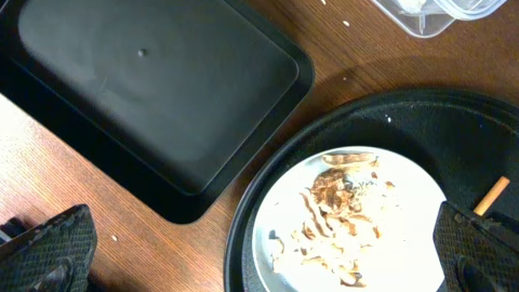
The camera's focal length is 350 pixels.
Imagine someone sliding the plate seen at (408, 233) over to the black tray seen at (90, 21). Right or left, in the image?
Answer:
Left
Tell me if the black tray seen at (90, 21) is up or down from the plate seen at (408, 233) in this photo.
Answer:
Up
